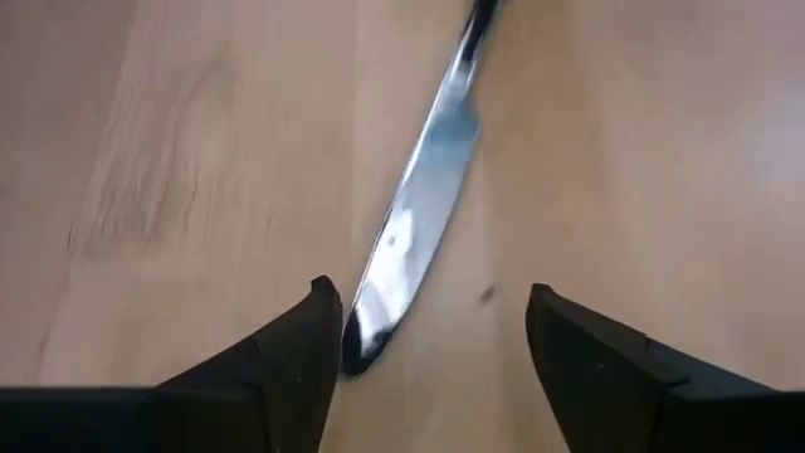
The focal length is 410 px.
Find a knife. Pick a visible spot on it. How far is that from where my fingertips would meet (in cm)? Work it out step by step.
Where the fingertips would meet: at (443, 302), depth ≈ 11.0 cm
Knife: at (429, 188), depth ≈ 15.0 cm
Ahead = object depth - fingertip depth = 15.0 - 11.0 = 4.0 cm
Right of the fingertips ≈ -0.1 cm
Down from the fingertips ≈ -3.5 cm
Distance = √(ahead² + right² + down²) = √(4.0² + (-0.1)² + (-3.5)²) = 5.3 cm
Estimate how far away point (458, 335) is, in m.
0.134
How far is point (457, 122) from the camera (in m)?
0.160
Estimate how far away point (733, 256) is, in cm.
14.7
